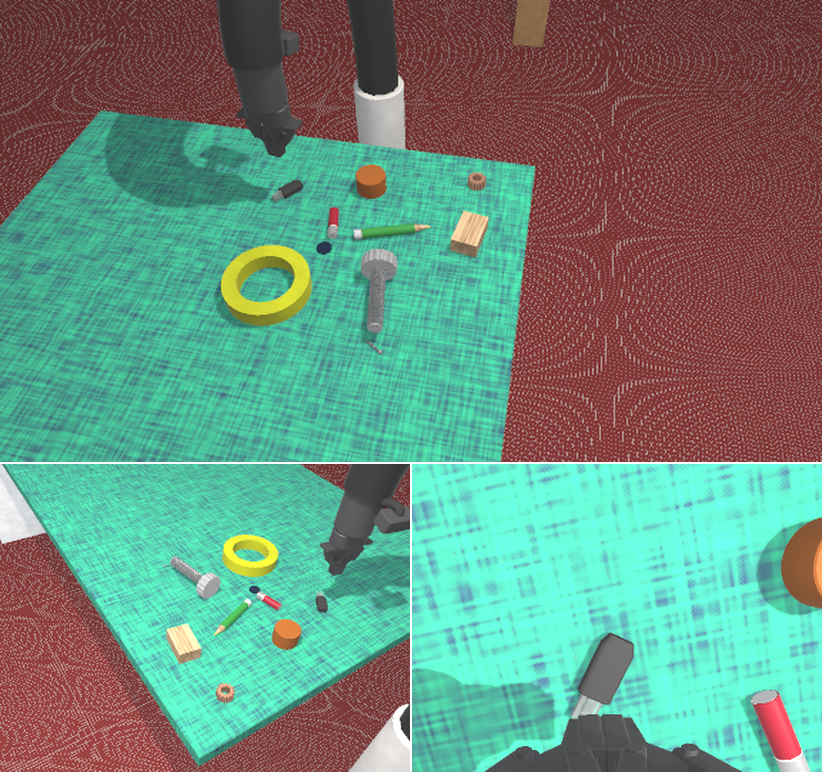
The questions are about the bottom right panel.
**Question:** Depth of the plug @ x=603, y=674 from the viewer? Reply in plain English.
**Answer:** Roughly 8.0in from the viewpoint.

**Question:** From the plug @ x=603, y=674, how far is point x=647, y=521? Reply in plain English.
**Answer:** roughly 3.1in

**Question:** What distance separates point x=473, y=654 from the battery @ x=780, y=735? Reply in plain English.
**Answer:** Straight line: 6.6in.

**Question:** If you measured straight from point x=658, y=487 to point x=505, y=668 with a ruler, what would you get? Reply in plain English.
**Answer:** Looks like 4.7in.

